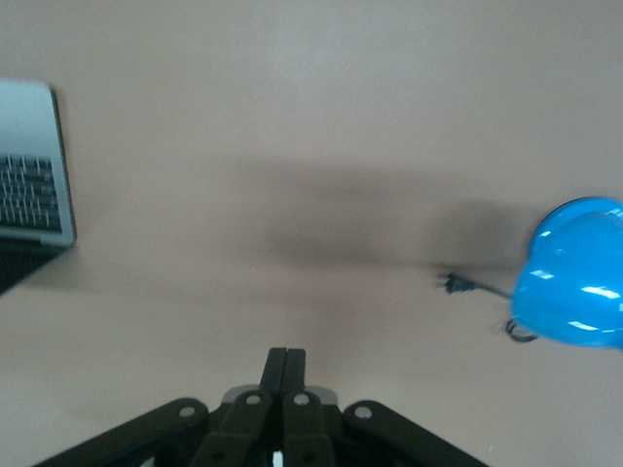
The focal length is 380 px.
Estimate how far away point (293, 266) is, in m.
0.529
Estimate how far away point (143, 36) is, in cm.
43.5
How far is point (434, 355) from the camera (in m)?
0.571
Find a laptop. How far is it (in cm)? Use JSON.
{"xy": [37, 231], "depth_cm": 51.8}
